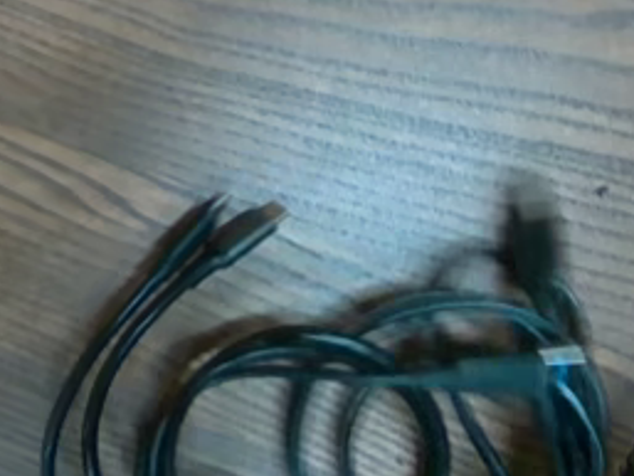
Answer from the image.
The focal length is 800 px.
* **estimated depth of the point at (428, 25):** 11.1 inches
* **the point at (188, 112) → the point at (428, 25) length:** 3.5 inches
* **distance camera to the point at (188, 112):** 10.5 inches
